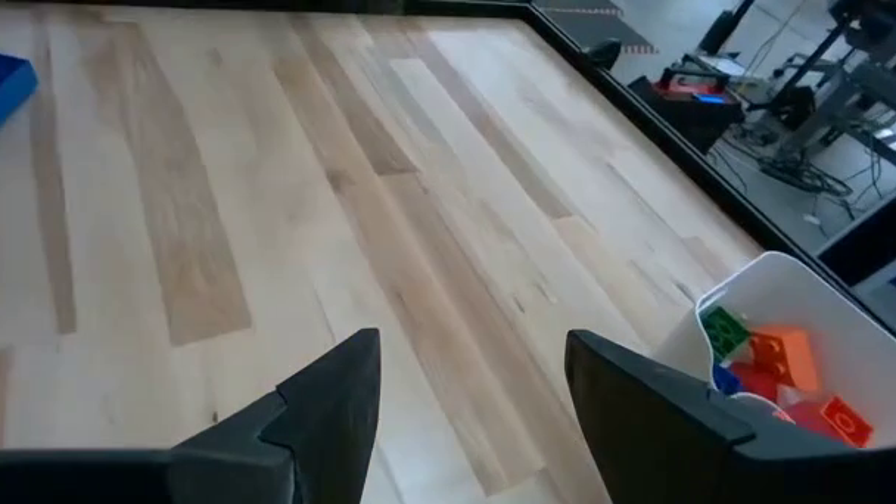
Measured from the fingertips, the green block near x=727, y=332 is 33 centimetres away.
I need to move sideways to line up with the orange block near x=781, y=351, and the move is 23 centimetres right.
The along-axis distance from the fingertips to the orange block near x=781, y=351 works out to 20 centimetres.
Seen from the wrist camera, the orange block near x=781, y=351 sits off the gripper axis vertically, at 12 centimetres down.
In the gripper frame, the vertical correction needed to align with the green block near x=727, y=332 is 12 centimetres down.
